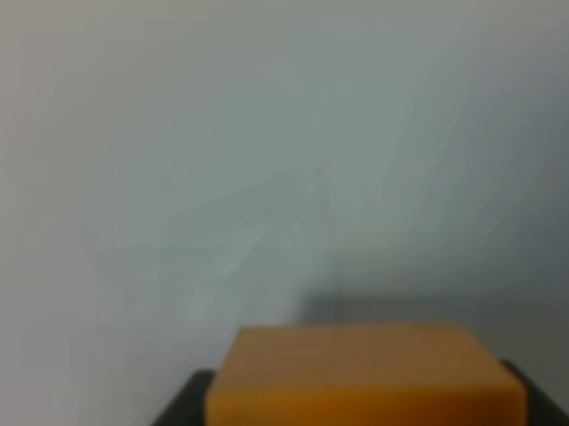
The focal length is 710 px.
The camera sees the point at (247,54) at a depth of 17.2 cm.
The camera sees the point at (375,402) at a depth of 9.3 cm.
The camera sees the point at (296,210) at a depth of 16.7 cm.
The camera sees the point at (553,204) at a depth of 15.5 cm.
